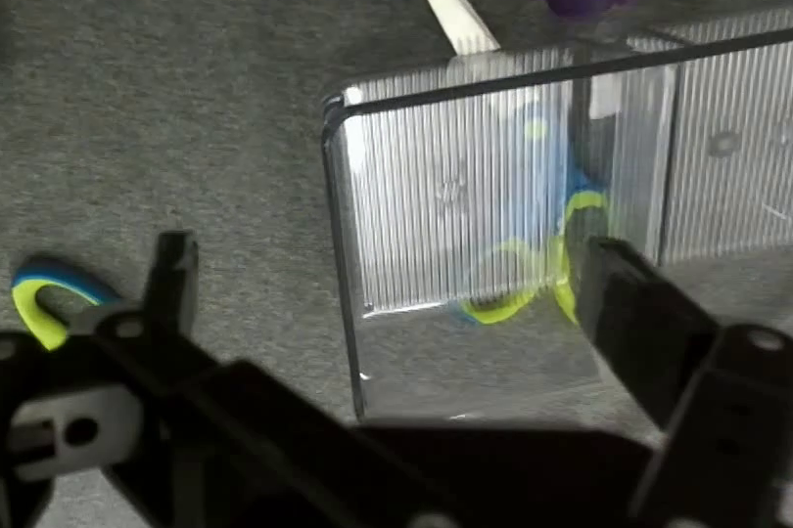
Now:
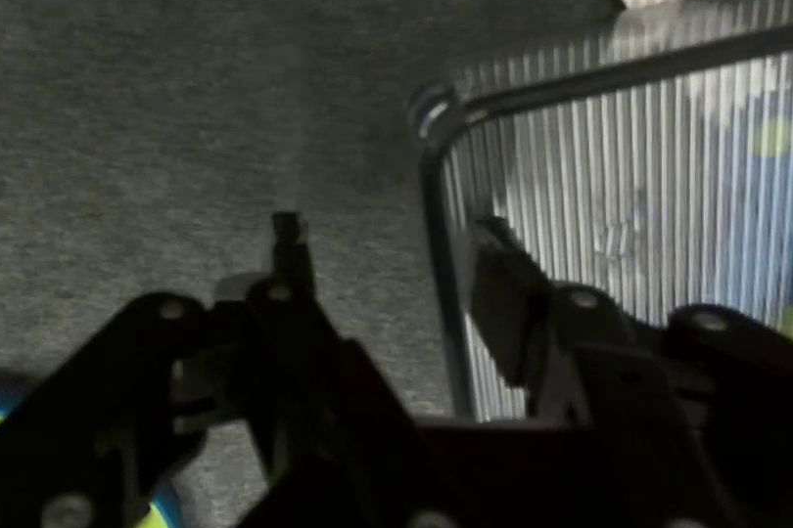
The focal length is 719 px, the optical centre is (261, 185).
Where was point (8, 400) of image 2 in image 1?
[46, 273]
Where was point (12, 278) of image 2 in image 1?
[60, 188]
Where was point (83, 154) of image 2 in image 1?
[117, 110]
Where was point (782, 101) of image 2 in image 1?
[544, 110]
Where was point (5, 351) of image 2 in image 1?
[48, 239]
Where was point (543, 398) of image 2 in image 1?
on the gripper
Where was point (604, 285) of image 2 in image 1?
[442, 221]
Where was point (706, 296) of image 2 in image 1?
[502, 231]
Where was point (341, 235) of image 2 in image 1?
[277, 174]
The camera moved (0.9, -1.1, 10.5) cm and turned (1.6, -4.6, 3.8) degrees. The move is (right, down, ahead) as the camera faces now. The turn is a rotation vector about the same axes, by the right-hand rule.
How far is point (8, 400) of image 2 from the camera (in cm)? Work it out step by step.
Same point in image 1: (46, 273)
Lens distortion: small
Corrected for the turn = (46, 273) rotated by (-1.6, 4.6, -3.8) degrees = (114, 303)
Disparity in x = 114 - 8 = 106 px
Pixels from centre = 114 - 261 = -147 px
Depth = (focal length * move right - pixels from centre * move ahead) / disparity = (719 * 0.9 - (-147) * 10.5) / 106 = (647.1 - (-1543.5)) / 106 = 2190.6 / 106 = 20.7 cm
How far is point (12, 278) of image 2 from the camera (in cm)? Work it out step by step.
Same point in image 1: (60, 188)
Lens distortion: small
Corrected for the turn = (60, 188) rotated by (-1.6, 4.6, -3.8) degrees = (122, 219)
Disparity in x = 122 - 12 = 110 px
Pixels from centre = 122 - 261 = -139 px
Depth = (focal length * move right - pixels from centre * move ahead) / disparity = (719 * 0.9 - (-139) * 10.5) / 110 = (647.1 - (-1459.5)) / 110 = 2106.6 / 110 = 19.2 cm
